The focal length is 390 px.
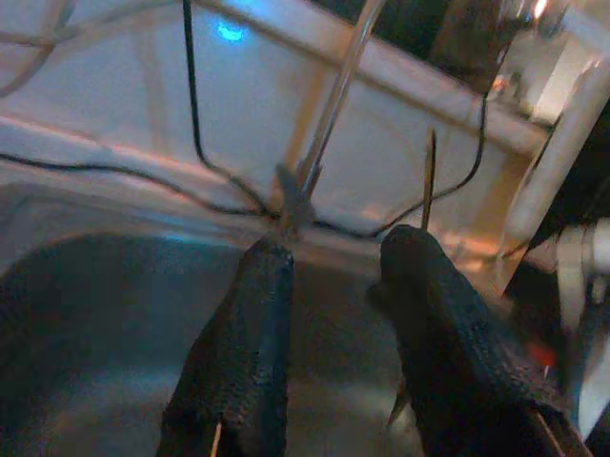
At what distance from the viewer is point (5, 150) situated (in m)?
0.35

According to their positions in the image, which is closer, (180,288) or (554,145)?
(180,288)

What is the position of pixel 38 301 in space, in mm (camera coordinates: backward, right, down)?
(-260, -183, 48)

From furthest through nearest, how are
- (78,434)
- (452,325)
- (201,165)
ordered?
(201,165) → (78,434) → (452,325)

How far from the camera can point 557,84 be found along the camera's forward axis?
0.51 metres

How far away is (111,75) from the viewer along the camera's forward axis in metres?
0.36

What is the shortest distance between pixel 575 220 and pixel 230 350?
546 millimetres

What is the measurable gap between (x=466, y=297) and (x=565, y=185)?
53.3cm

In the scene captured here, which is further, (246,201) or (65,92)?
(246,201)

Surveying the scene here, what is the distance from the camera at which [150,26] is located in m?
0.36

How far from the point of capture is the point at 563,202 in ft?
1.65

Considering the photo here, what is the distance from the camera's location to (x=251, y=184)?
45.3cm

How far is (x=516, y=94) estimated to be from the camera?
0.53 metres

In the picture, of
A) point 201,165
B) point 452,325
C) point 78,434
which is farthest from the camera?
point 201,165

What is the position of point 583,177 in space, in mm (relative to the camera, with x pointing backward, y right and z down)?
(-480, 345, -67)

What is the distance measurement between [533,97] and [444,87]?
149 mm

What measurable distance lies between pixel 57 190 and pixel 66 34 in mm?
139

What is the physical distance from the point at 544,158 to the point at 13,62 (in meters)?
0.61

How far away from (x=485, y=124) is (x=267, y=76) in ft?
1.04

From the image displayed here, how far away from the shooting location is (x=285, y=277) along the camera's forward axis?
3.33 inches

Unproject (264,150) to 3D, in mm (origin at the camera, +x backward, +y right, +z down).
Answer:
(-446, -51, -92)

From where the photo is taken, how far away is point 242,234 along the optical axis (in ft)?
1.32
